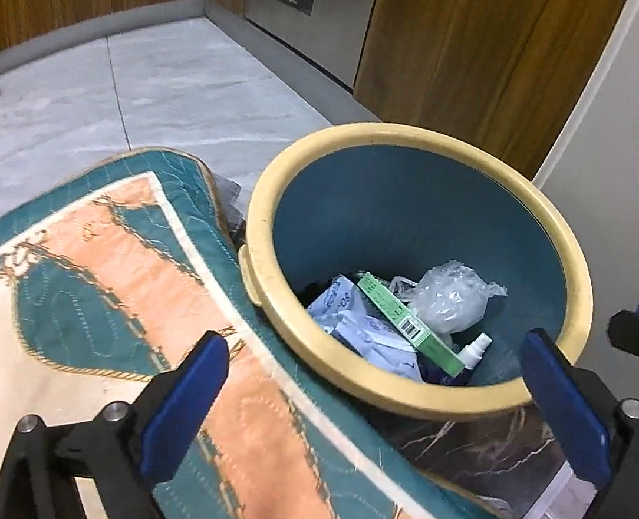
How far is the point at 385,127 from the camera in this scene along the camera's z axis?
0.311 metres

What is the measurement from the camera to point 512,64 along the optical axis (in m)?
0.375

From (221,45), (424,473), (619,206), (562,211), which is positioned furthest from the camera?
(221,45)

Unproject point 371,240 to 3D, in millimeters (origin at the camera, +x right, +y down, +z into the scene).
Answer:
(55, -21, 387)

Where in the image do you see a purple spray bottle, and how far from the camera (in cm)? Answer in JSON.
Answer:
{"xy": [473, 350], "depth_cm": 34.7}

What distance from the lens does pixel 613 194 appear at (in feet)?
0.813

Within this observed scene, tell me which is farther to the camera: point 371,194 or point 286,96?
point 286,96

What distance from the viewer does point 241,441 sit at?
0.165 m

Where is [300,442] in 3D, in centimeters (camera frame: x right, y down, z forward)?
(-1.2, 9.3, 16.7)

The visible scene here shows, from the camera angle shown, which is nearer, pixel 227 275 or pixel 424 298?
pixel 227 275

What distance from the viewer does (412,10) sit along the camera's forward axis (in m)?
0.466

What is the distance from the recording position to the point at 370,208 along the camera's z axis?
35.5 cm

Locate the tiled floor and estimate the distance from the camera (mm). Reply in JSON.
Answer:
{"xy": [140, 96], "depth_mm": 797}

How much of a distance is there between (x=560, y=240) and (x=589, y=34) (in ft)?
0.872

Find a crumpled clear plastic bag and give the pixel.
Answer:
(448,297)

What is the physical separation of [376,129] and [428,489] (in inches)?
11.11

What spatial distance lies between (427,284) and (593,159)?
0.684ft

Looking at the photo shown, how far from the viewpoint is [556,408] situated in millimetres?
75

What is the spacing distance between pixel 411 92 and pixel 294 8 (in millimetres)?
436

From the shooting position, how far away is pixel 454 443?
38.7 cm
